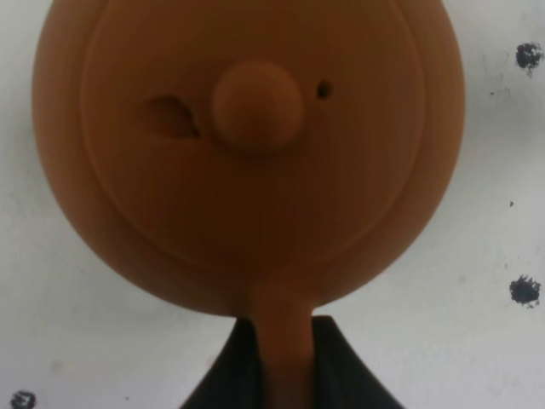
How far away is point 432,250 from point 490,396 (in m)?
0.052

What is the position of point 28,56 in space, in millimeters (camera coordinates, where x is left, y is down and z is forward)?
(67, -41, 140)

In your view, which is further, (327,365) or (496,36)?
(496,36)

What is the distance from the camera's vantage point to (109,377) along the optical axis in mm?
157

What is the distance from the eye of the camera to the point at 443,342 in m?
0.162

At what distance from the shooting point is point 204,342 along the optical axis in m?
0.157

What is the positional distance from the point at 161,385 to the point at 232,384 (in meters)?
0.078

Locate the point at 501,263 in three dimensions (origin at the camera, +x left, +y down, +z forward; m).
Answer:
(-0.069, 0.017, 0.159)

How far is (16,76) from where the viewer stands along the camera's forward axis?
0.460 feet

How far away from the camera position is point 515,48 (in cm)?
14.9

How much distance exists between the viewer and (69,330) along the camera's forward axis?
15.3 cm

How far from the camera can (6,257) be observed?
14.8 centimetres

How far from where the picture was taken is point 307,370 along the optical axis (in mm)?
98

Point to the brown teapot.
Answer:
(256, 170)

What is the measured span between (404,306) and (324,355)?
67 millimetres

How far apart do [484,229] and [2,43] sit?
0.146 metres

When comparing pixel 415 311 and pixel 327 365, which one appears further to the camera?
pixel 415 311
